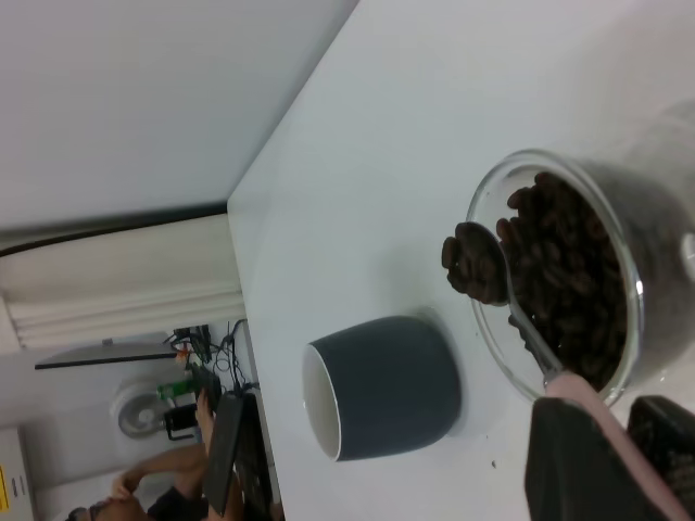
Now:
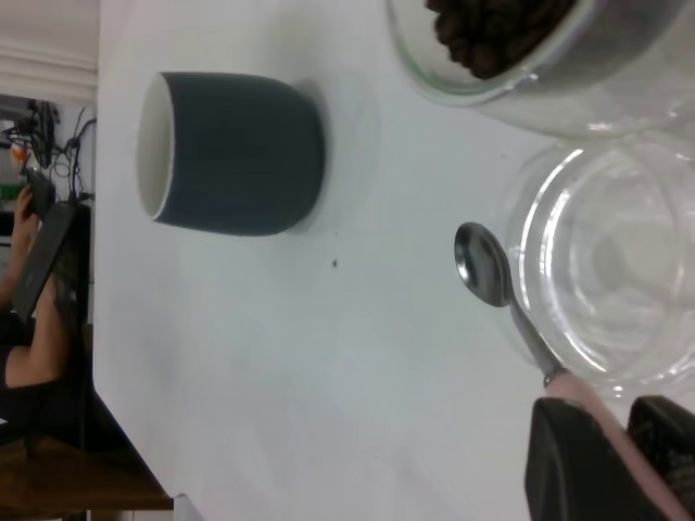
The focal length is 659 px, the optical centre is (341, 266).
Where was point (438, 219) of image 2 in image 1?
hidden
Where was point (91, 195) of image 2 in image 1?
[254, 385]
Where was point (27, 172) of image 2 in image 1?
[191, 367]
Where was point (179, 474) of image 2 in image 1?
out of view
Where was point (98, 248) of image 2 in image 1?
[274, 443]
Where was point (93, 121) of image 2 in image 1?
[243, 320]
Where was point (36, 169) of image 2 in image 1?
[199, 364]
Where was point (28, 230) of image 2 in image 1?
[205, 418]
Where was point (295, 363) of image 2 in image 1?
out of view
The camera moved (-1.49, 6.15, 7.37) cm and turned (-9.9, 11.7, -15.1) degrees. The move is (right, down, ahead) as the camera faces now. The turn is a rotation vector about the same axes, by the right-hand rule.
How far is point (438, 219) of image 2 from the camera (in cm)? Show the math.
In image 1: hidden, so can't triangulate
Depth ≈ 29.9 cm
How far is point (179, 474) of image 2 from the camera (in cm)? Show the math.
In image 1: out of view, so can't triangulate
Depth ≈ 61.8 cm
